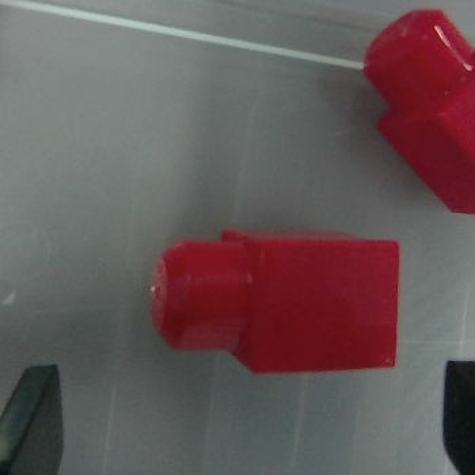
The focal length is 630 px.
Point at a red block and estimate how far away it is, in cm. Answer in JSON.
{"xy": [284, 300], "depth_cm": 14.5}
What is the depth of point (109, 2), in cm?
17.5
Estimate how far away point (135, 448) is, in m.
0.172
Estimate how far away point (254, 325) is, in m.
0.144
